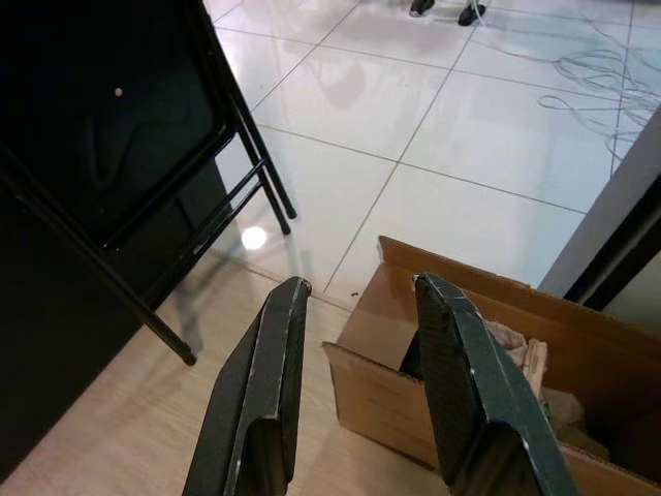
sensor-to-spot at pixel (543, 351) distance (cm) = 56.9
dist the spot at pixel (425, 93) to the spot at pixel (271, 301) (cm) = 138.2
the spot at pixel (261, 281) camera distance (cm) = 97.1
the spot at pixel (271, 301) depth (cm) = 9.0
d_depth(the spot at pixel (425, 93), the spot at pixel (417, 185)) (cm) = 22.3
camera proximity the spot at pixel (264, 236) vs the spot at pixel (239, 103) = spot at pixel (239, 103)
